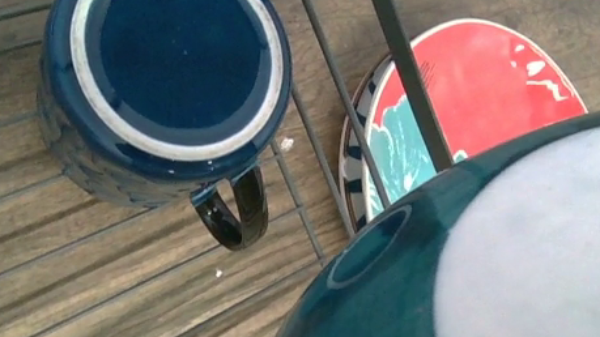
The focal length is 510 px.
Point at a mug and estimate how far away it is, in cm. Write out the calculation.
Location: (165, 86)
Edge pixels: (41, 65), (285, 107)
Apparent size = sqrt((285 - 41)^2 + (107 - 65)^2) = 248 px
True size: about 7.9 cm
Depth = focal length * true size / apparent size = 510 * 7.9 / 248 = 16.2 cm
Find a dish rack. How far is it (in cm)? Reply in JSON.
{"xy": [398, 39], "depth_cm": 19.7}
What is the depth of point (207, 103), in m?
0.17
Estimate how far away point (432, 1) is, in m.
0.36
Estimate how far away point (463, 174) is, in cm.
7.5
